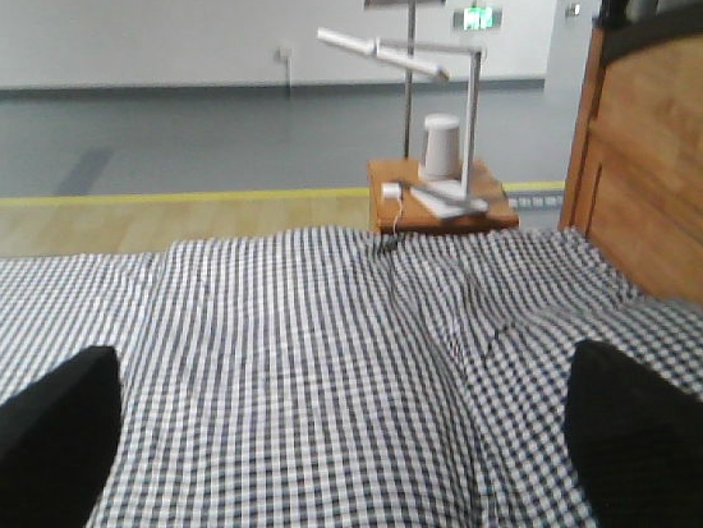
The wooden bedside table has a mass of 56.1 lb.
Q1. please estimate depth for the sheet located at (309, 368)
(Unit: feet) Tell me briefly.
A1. 3.5 ft from the camera.

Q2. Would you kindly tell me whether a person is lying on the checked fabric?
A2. No, nobody is lying on the checked fabric.

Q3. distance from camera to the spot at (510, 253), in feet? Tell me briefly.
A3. Depth: 4.8 ft.

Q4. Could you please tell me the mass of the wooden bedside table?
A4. The wooden bedside table has a mass of 56.1 lb.

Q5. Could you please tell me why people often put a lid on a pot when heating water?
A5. A lid traps heat and steam, so the water heats up faster.

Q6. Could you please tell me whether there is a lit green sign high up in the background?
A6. Yes, there is a lit green sign high up in the background.

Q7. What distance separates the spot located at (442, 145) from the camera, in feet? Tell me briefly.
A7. 6.2 ft, roughly.

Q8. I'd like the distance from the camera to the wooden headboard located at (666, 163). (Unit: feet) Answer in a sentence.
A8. That's 3.9 ft.

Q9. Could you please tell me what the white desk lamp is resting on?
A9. The white lamp is resting on the small wooden table beside the bed.

